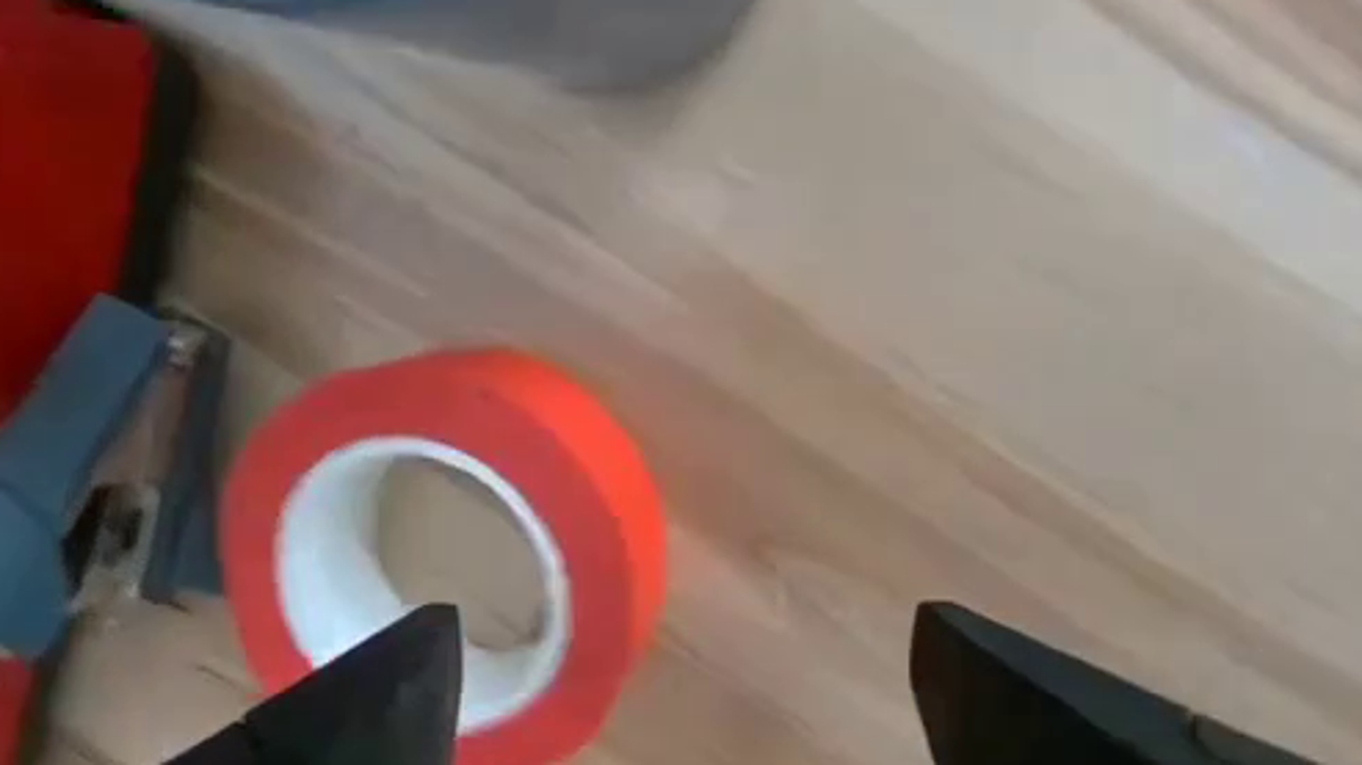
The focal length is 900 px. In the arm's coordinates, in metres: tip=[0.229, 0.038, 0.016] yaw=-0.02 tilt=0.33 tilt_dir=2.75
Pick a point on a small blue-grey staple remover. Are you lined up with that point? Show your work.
Small blue-grey staple remover: at (6, 512)
Going straight down, the gripper lands at: (752, 546)
Offset right in the image ~ -0.093 m
Offset up in the image ~ 0.011 m
Image right, in the arm's axes = (cos(yaw), sin(yaw)) = (cos(-0.02), sin(-0.02)) = (1.000, -0.020)
Image up, in the arm's axes = (-sin(yaw), cos(yaw)) = (0.020, 1.000)
Move = offset right * image right + offset up * image up = -0.093 * (1.000, -0.020) + 0.011 * (0.020, 1.000) = (-0.093, 0.013) m
Target = tip + move = (0.229, 0.038) + (-0.093, 0.013) = (0.136, 0.051) m
Length of the move = sqrt((-0.093)**2 + 0.013**2) = 0.094 m
Lined up (within 0.02 m)? 0.094 >= 0.02, so no
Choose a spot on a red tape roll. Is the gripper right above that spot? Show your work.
Red tape roll: at (451, 562)
Going straight down, the gripper lands at: (752, 546)
Offset right in the image ~ -0.050 m
Offset up in the image ~ -0.005 m
Image right, in the arm's axes = (cos(yaw), sin(yaw)) = (cos(-0.02), sin(-0.02)) = (1.000, -0.020)
Image up, in the arm's axes = (-sin(yaw), cos(yaw)) = (0.020, 1.000)
Move = offset right * image right + offset up * image up = -0.050 * (1.000, -0.020) + (-0.005) * (0.020, 1.000) = (-0.050, -0.004) m
Target = tip + move = (0.229, 0.038) + (-0.050, -0.004) = (0.179, 0.034) m
Length of the move = sqrt((-0.050)**2 + (-0.004)**2) = 0.050 m
Lined up (within 0.02 m)? 0.050 >= 0.02, so no
